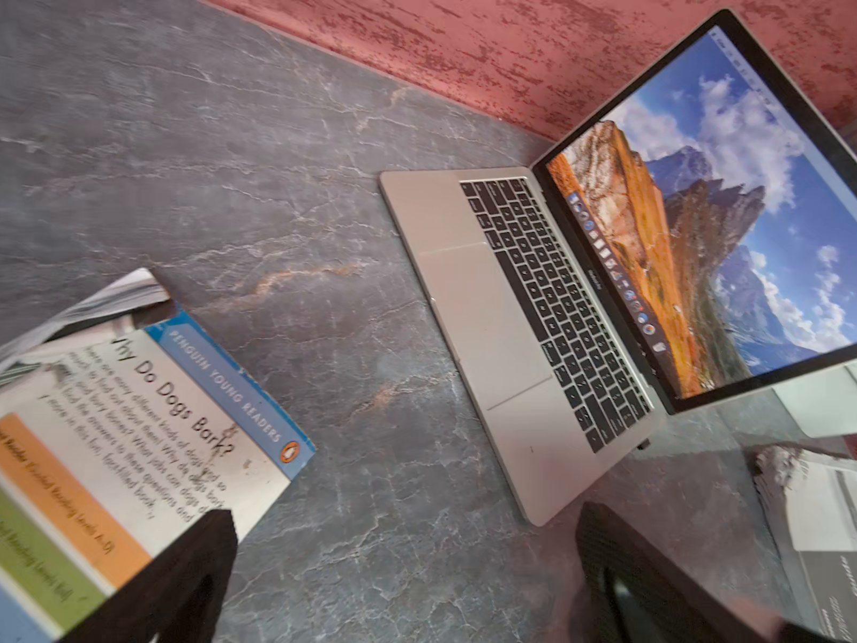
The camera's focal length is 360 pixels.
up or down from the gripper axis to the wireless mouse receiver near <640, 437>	down
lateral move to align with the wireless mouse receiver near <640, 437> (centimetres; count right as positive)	22.0
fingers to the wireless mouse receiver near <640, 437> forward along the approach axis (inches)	7.6
